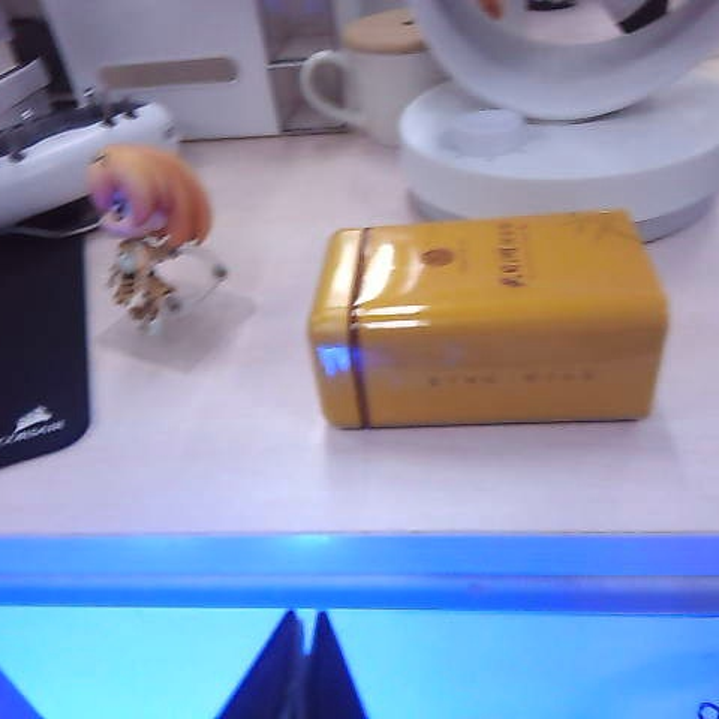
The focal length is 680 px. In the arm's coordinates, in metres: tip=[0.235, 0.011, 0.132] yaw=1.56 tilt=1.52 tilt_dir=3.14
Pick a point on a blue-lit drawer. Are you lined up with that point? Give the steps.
Blue-lit drawer: pixel (480, 646)
Where the gripper would land if it went straight down: below the picture
Error right in the picture ≈ 0.031 m
Error up in the picture ≈ 0.121 m
Picture right, in the arm's axes = (cos(yaw), sin(yaw)) = (cos(1.56), sin(1.56)) = (0.011, 1.000)
Picture up, in the arm's axes = (-sin(yaw), cos(yaw)) = (-1.000, 0.011)
Move = error right × picture right + error up × picture up = 0.031 × (0.011, 1.000) + 0.121 × (-1.000, 0.011) = (-0.121, 0.032) m
New position = tip + move = (0.235, 0.011) + (-0.121, 0.032) = (0.114, 0.043) m
Distance to move = √((-0.121)² + 0.032²) = 0.125 m
Lined up (within 0.02 m)? 0.125 ≥ 0.02, so no
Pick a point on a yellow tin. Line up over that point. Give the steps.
Yellow tin: pixel (487, 318)
Where the gripper would land if it went straight down: below the picture
Error right in the picture ≈ 0.043 m
Error up in the picture ≈ 0.159 m
Picture right, in the arm's axes = (cos(yaw), sin(yaw)) = (cos(1.56), sin(1.56)) = (0.011, 1.000)
Picture up, in the arm's axes = (-sin(yaw), cos(yaw)) = (-1.000, 0.011)
Move = error right × picture right + error up × picture up = 0.043 × (0.011, 1.000) + 0.159 × (-1.000, 0.011) = (-0.159, 0.045) m
New position = tip + move = (0.235, 0.011) + (-0.159, 0.045) = (0.076, 0.056) m
Distance to move = √((-0.159)² + 0.045²) = 0.165 m
Lined up to begin with (within 0.02 m)? 0.165 ≥ 0.02, so no
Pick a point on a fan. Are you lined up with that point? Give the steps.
Fan: pixel (569, 143)
Where the gripper would land if it went straight down: below the picture
Error right in the picture ≈ 0.109 m
Error up in the picture ≈ 0.331 m
Picture right, in the arm's axes = (cos(yaw), sin(yaw)) = (cos(1.56), sin(1.56)) = (0.011, 1.000)
Picture up, in the arm's axes = (-sin(yaw), cos(yaw)) = (-1.000, 0.011)
Move = error right × picture right + error up × picture up = 0.109 × (0.011, 1.000) + 0.331 × (-1.000, 0.011) = (-0.330, 0.113) m
New position = tip + move = (0.235, 0.011) + (-0.330, 0.113) = (-0.095, 0.124) m
Distance to move = √((-0.330)² + 0.113²) = 0.349 m
Lined up (within 0.02 m)? 0.349 ≥ 0.02, so no
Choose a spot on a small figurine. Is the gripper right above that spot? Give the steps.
Small figurine: pixel (147, 225)
Where the gripper would land if it went straight down: below the picture
Error right in the picture ≈ -0.105 m
Error up in the picture ≈ 0.238 m
Picture right, in the arm's axes = (cos(yaw), sin(yaw)) = (cos(1.56), sin(1.56)) = (0.011, 1.000)
Picture up, in the arm's axes = (-sin(yaw), cos(yaw)) = (-1.000, 0.011)
Move = error right × picture right + error up × picture up = -0.105 × (0.011, 1.000) + 0.238 × (-1.000, 0.011) = (-0.239, -0.102) m
New position = tip + move = (0.235, 0.011) + (-0.239, -0.102) = (-0.004, -0.091) m
Distance to move = √((-0.239)² + (-0.102)²) = 0.260 m
Lined up (within 0.02 m)? 0.260 ≥ 0.02, so no
